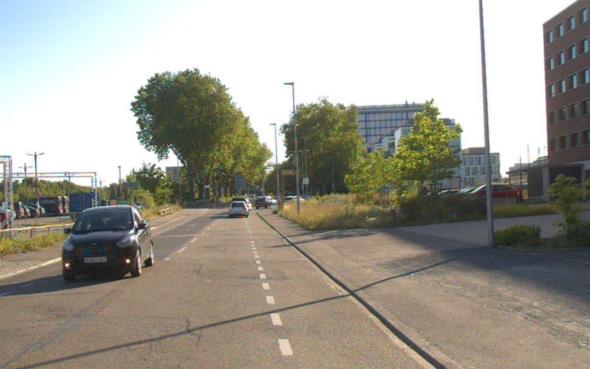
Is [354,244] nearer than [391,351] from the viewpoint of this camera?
No

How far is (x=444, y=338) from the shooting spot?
8.45 meters

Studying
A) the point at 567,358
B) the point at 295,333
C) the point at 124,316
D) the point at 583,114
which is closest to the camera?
the point at 567,358

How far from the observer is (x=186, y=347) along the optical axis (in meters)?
7.73

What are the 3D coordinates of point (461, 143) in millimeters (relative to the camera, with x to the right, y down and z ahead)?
(9248, -2177, 42551)

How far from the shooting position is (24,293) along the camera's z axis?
12909mm

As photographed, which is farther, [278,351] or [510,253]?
[510,253]

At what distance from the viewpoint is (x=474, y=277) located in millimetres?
13341

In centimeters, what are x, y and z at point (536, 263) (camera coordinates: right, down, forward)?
(458, 143, 1454)

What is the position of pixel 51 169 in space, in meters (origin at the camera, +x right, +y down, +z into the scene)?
(-15.91, -0.94, 48.69)

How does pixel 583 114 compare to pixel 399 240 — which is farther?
pixel 583 114

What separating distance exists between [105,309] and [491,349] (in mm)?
5402

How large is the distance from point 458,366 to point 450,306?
10.8ft

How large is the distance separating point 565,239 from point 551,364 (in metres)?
12.6

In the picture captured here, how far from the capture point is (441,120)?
4297 centimetres

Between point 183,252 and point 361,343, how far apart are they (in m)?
13.9

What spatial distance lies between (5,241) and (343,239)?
1176cm

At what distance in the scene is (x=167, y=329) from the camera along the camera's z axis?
8.97 meters

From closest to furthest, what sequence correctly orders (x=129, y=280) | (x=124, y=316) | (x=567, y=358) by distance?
(x=567, y=358)
(x=124, y=316)
(x=129, y=280)

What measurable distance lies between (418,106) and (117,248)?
3467 cm

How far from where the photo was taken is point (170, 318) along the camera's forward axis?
9.77m

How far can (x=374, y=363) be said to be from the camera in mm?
7342

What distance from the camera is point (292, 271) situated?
16.2 meters
